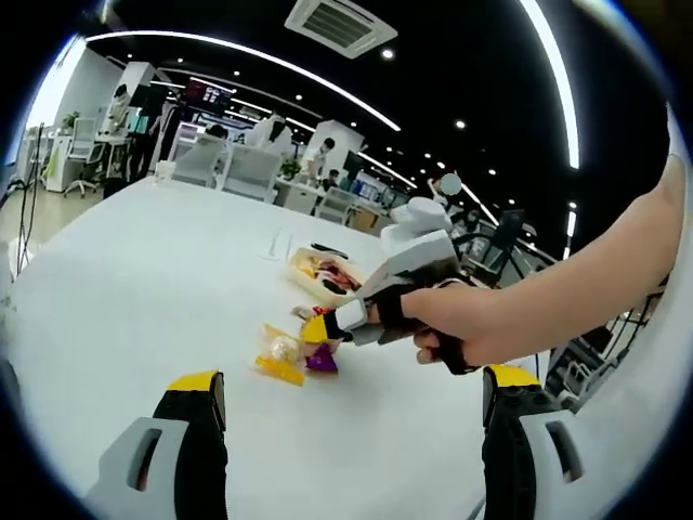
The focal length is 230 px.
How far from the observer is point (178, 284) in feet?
0.840

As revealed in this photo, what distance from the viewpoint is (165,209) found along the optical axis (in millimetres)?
439

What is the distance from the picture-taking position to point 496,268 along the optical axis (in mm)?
1916

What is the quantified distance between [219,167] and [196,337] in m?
1.913

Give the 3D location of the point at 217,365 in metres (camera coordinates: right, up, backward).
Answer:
(-0.133, -0.100, -0.186)

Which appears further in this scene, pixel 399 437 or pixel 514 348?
pixel 399 437

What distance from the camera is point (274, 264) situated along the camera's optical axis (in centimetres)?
45.5

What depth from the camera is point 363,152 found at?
5.597 meters

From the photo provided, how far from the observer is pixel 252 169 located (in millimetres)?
1609

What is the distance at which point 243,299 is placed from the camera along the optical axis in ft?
1.001

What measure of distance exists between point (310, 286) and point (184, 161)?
1828 mm

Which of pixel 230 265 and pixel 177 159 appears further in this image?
pixel 177 159

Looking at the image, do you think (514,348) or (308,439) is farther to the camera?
(308,439)

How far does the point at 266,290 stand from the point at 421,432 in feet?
1.005

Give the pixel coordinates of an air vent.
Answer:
(338, 25)

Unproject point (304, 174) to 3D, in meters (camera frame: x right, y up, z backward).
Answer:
(-0.773, 1.548, -3.675)

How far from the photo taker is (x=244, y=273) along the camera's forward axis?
1.215 ft

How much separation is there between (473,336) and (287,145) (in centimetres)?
244.3
